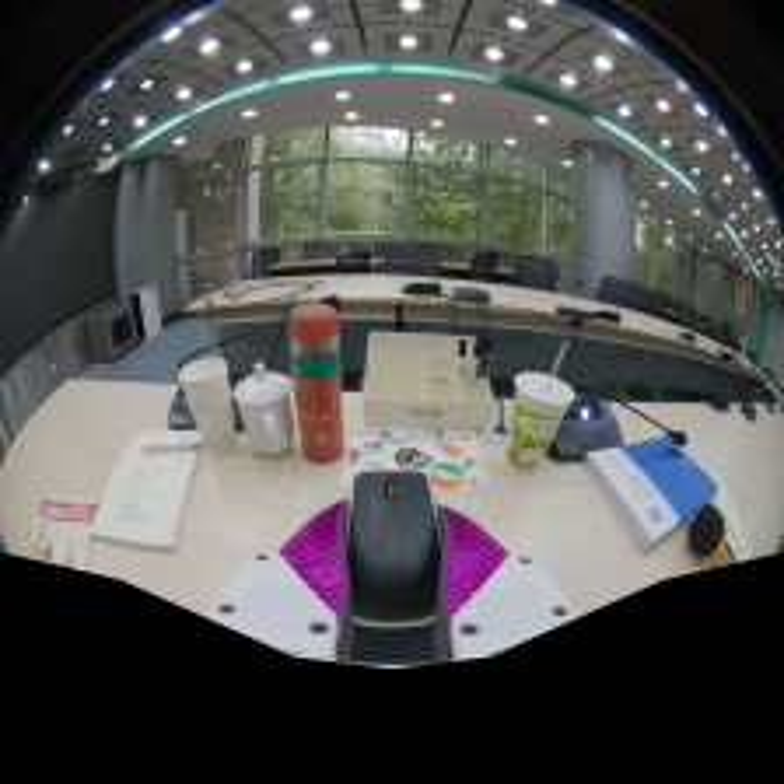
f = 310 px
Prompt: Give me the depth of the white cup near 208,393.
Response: The white cup near 208,393 sits 0.383 m from the camera.

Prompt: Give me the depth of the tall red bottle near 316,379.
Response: The tall red bottle near 316,379 sits 0.376 m from the camera.

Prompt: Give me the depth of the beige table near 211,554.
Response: The beige table near 211,554 sits 0.277 m from the camera.

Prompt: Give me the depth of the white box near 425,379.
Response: The white box near 425,379 sits 0.543 m from the camera.

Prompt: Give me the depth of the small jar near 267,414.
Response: The small jar near 267,414 sits 0.387 m from the camera.

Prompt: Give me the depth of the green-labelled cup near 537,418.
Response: The green-labelled cup near 537,418 sits 0.377 m from the camera.

